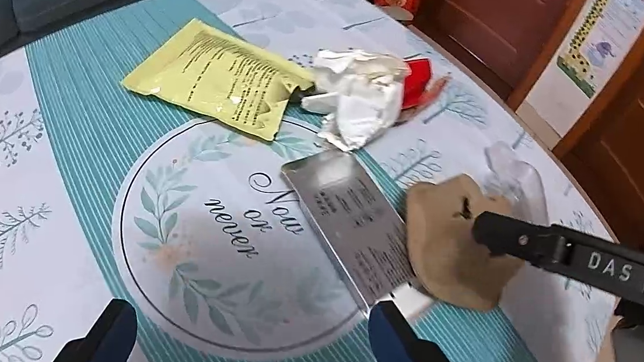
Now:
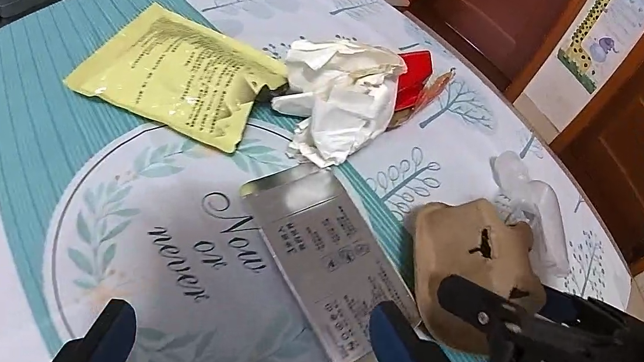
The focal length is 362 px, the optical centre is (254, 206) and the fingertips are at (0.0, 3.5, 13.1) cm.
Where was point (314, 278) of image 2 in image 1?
[344, 235]
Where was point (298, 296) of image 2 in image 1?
[333, 249]
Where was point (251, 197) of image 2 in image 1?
[289, 175]
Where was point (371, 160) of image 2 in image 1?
[384, 149]
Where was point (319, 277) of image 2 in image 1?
[349, 235]
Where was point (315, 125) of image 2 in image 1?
[340, 115]
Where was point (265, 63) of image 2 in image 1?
[293, 70]
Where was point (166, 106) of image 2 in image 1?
[214, 104]
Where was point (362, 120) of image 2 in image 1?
[376, 110]
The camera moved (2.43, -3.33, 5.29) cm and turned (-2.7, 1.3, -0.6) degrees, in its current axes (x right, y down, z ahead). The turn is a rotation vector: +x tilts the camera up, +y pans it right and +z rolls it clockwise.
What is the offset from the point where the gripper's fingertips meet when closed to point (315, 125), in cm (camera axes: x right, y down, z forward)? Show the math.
Same point in image 1: (340, 115)
Lens distortion: too large to triangulate
Depth ≈ 21.6 cm
Right of the camera ≈ 3.7 cm
Down from the camera ≈ -5.0 cm
Offset = (right, down, depth) - fingertips = (3.7, -5.0, 21.6) - (0.0, 3.5, 13.1) = (3.7, -8.5, 8.5) cm
Would closing now pinch that exact spot? no
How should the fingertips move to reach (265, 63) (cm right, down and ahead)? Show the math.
Same point in image 1: (293, 70)
Lens distortion: too large to triangulate
Depth ≈ 29.1 cm
Right of the camera ≈ 0.9 cm
Down from the camera ≈ -12.1 cm
Offset = (right, down, depth) - fingertips = (0.9, -12.1, 29.1) - (0.0, 3.5, 13.1) = (0.9, -15.6, 16.0) cm
Would closing now pinch that exact spot? no
